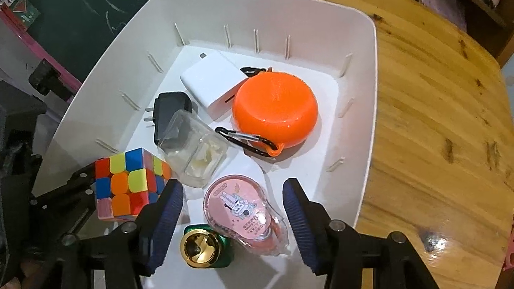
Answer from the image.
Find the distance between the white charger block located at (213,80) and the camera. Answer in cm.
21.9

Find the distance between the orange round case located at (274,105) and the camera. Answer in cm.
17.9

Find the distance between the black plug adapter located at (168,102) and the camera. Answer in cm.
22.5

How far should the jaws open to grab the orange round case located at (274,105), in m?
0.074

